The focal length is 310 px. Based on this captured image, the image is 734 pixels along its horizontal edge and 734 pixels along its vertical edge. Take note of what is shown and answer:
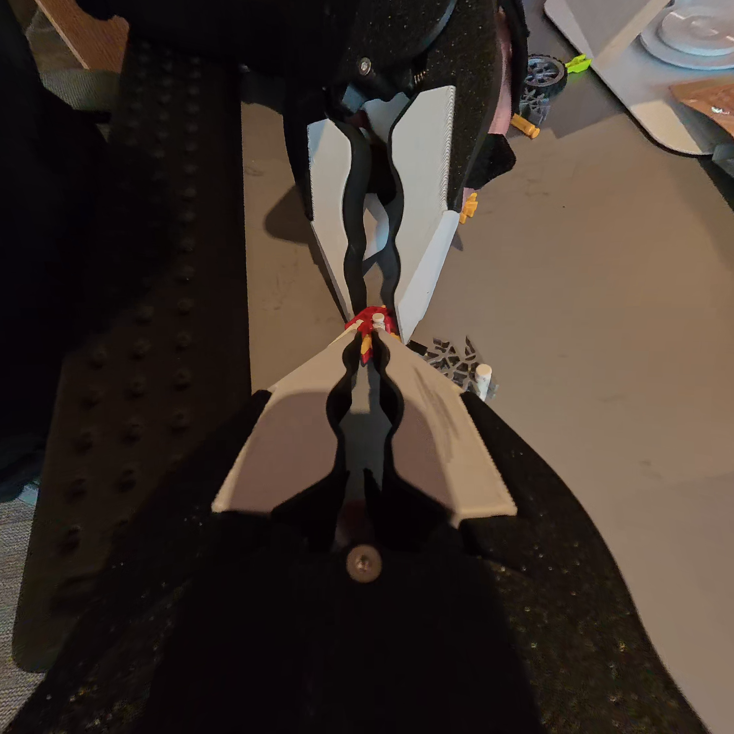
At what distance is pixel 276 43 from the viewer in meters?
0.236

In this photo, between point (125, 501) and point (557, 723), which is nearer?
point (557, 723)

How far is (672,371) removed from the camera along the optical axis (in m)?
0.161

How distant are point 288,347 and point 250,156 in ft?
0.565

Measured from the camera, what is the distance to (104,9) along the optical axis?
0.249 m

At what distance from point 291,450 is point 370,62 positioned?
0.145 m

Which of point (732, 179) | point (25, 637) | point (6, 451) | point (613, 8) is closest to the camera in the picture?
point (25, 637)

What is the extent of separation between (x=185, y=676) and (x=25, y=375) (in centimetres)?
26.9

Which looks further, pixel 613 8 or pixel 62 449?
pixel 613 8

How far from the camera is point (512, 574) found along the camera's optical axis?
1.99 inches

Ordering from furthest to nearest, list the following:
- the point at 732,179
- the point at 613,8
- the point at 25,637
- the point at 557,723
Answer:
the point at 732,179
the point at 613,8
the point at 25,637
the point at 557,723

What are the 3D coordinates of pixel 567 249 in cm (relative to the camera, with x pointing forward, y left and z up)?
(19.2, -12.5, 7.3)

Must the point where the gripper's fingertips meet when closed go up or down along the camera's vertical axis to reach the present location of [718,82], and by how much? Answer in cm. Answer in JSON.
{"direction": "up", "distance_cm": 18.9}

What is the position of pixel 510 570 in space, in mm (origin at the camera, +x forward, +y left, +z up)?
(51, -24, -34)

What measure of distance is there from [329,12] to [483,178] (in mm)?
88

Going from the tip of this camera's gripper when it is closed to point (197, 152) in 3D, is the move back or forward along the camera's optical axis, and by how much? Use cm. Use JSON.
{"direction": "forward", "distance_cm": 6.3}

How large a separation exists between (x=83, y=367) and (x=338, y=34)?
0.645 feet

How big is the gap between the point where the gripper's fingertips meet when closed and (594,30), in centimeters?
23.5

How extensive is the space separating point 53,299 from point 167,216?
9.3 cm

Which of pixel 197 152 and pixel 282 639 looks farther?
pixel 197 152

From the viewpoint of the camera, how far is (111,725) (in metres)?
0.036

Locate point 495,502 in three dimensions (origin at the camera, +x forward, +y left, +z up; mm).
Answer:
(65, -27, -29)

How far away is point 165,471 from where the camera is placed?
0.464 feet

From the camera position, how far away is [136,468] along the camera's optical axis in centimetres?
14.3

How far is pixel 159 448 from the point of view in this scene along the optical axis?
145 millimetres

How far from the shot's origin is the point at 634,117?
8.96 inches

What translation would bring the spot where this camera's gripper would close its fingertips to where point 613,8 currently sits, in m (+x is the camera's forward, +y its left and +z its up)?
(0.024, -0.141, 0.190)
